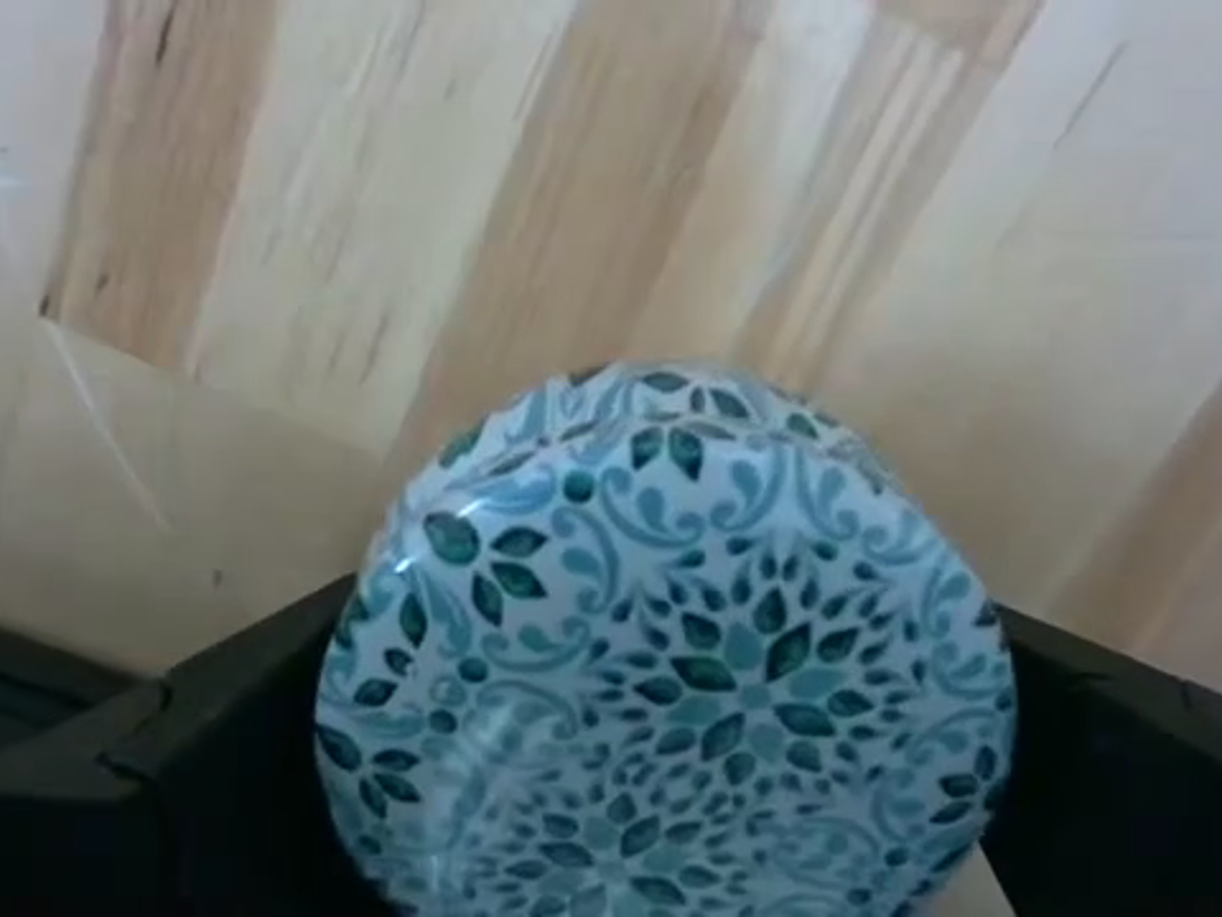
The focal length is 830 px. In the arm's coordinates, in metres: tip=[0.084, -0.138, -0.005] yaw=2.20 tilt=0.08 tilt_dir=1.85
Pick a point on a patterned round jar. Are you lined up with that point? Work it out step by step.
Patterned round jar: pixel (668, 668)
Spot straight below the gripper: (645, 609)
Gap right in the image ≈ -0.005 m, after correcting for the viewing angle (in raw pixels, the point is right of the landing spot)
Gap up in the image ≈ 0.016 m, after correcting for the viewing angle (in raw pixels, the point is below the landing spot)
Image right, in the arm's axes = (cos(yaw), sin(yaw)) = (cos(2.20), sin(2.20)) = (-0.589, 0.808)
Image up, in the arm's axes = (-sin(yaw), cos(yaw)) = (-0.808, -0.589)
Move = gap right * image right + gap up * image up = -0.005 * (-0.589, 0.808) + 0.016 * (-0.808, -0.589) = (-0.010, -0.013) m
New position = tip + move = (0.084, -0.138) + (-0.010, -0.013) = (0.074, -0.151) m
Distance to move = sqrt((-0.010)^2 + (-0.013)^2) = 0.016 m
Lined up (within 0.02 m)? 0.016 < 0.02, so yes
